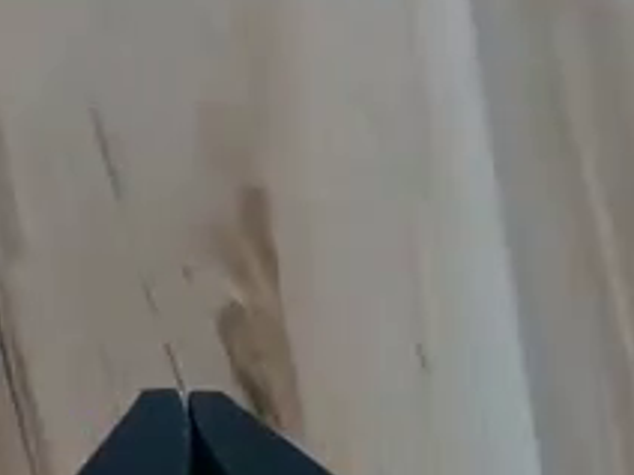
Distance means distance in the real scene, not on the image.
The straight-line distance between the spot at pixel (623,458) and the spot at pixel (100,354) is 10 cm.
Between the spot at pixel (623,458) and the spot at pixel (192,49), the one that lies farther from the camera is the spot at pixel (623,458).
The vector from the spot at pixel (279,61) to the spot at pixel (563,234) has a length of 6 cm.
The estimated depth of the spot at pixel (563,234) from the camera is 20 cm.
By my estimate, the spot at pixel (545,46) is 19 cm from the camera.
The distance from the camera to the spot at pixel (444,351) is 19 cm.
